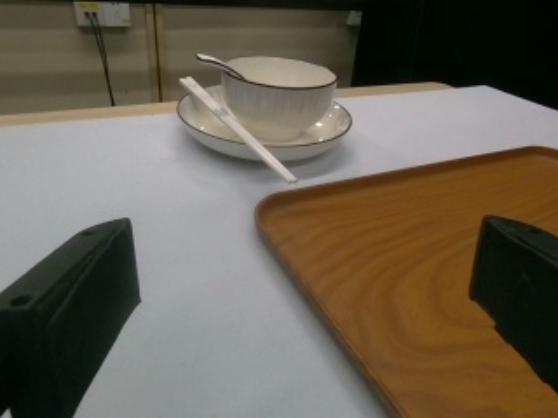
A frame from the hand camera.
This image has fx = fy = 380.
### Which one is more in the foreground, the point at (121, 387) or the point at (206, 333)?
The point at (121, 387)

### Please compare the point at (297, 230) and the point at (100, 324) and say which is nearer to the camera.
The point at (100, 324)

### Tell me the distance between the camera and the point at (314, 370). No need to be exact. Don't use digits.
One hundred eighty-four millimetres

### Measure how far the point at (485, 75) and the point at (297, 230) are from each other. No need to be exact. Don't use digits.
One thousand three hundred forty-three millimetres

### Let me know the depth of the point at (485, 75). No need to be exact. Don't use digits.
One thousand three hundred sixteen millimetres

### The point at (0, 251) is how far from the camera? No need to be exact. Don't use digits.
Two hundred twenty-three millimetres

